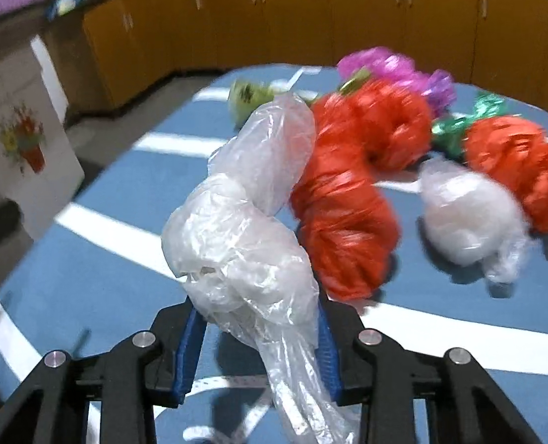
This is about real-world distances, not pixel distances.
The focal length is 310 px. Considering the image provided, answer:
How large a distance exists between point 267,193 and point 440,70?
1617 mm

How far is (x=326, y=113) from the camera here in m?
0.22

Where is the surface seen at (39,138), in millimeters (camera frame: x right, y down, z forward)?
(-721, -249, 714)

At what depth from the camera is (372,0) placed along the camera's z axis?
3.748 feet

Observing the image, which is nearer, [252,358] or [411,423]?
[411,423]

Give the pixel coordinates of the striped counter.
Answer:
(100,278)

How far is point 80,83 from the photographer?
59.50 inches

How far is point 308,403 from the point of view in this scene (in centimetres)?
8.3

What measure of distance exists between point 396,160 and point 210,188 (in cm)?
17.1

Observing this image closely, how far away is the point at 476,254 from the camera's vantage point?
154 mm

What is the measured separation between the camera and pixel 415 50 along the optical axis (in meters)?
1.25

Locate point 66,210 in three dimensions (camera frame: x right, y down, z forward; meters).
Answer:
(-0.213, -0.009, 0.264)

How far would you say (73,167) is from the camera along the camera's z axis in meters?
0.91

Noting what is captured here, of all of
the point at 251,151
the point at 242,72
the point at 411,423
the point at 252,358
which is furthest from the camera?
the point at 242,72

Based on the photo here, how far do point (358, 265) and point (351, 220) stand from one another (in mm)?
24

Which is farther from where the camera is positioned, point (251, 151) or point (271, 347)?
point (251, 151)

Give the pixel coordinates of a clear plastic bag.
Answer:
(244,219)

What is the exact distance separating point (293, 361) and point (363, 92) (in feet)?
0.68

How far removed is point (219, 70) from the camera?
6.041 ft
